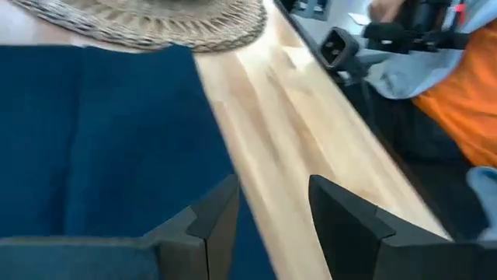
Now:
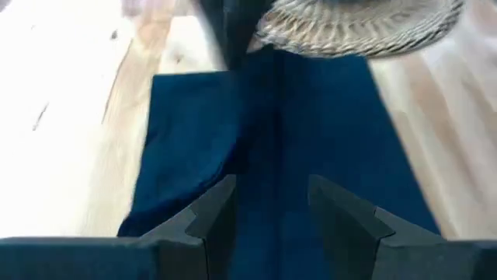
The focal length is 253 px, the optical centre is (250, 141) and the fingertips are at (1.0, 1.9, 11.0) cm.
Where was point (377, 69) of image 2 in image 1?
[198, 62]
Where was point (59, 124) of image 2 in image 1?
out of view
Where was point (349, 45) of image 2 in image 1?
[168, 38]
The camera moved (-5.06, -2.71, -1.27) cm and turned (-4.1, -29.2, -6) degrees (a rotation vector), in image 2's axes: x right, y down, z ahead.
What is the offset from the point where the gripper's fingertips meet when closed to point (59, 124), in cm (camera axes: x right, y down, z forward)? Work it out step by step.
Match in image 1: out of view, so can't triangulate
Depth by eye ≈ 25.7 cm
Right of the camera ≈ -19.7 cm
Down from the camera ≈ -1.8 cm
Offset = (right, down, depth) − fingertips = (-19.7, -1.8, 25.7) − (1.0, 1.9, 11.0) = (-20.7, -3.7, 14.7) cm
Between the fingers? no
